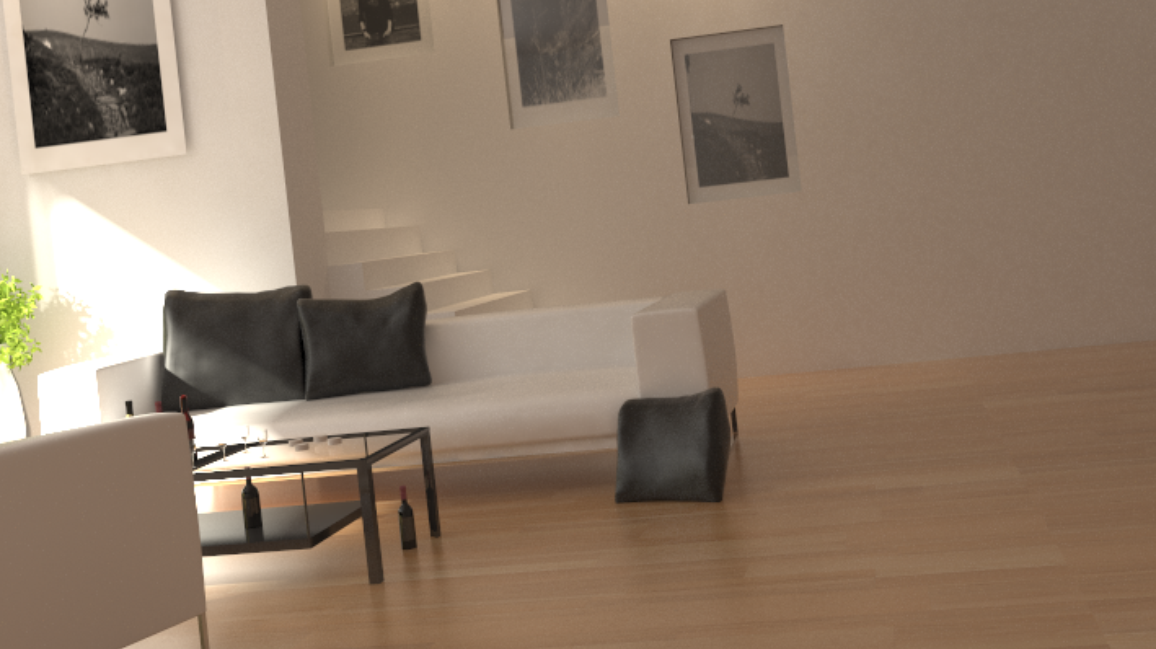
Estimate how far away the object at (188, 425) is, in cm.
541.0
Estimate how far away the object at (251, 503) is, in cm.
533.1
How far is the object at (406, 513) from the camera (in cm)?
545.1
